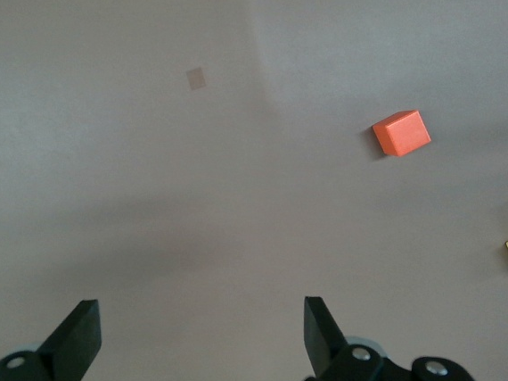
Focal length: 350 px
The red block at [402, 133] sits 414 millimeters from the gripper's fingertips.
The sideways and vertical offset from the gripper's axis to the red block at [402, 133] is 252 millimeters to the right and 90 millimeters up.
